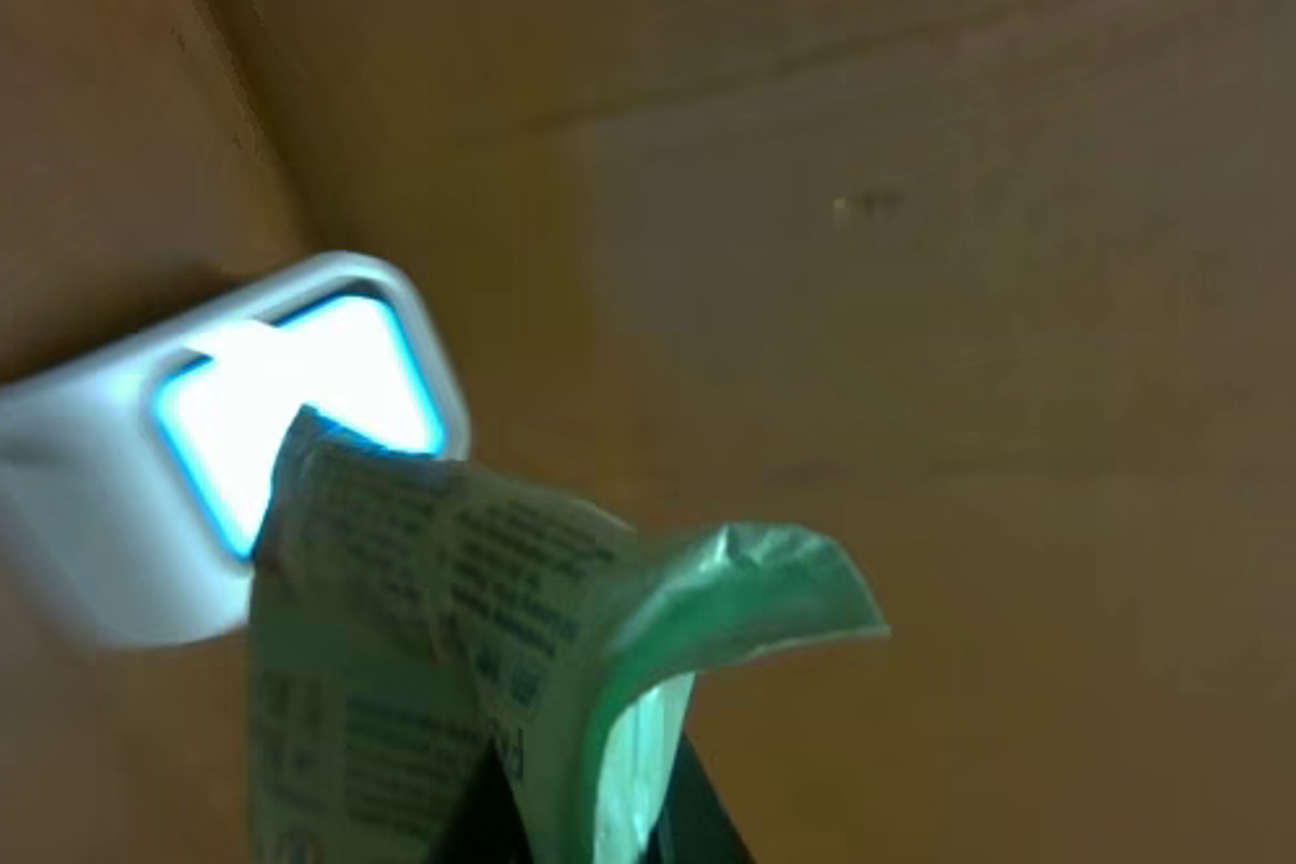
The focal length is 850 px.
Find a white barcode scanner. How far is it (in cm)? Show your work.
Pixel: (108, 456)
Opposite edges: (1, 550), (452, 372)
Span in the image = √((452 − 1)² + (550 − 372)²) = 485 px
True span ≈ 14.9 cm
Depth = focal length × true span ÷ span in the image = 850 × 14.9 ÷ 485 = 26.1 cm
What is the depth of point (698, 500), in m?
0.369
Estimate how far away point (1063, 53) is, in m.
0.237
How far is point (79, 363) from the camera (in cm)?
24.3
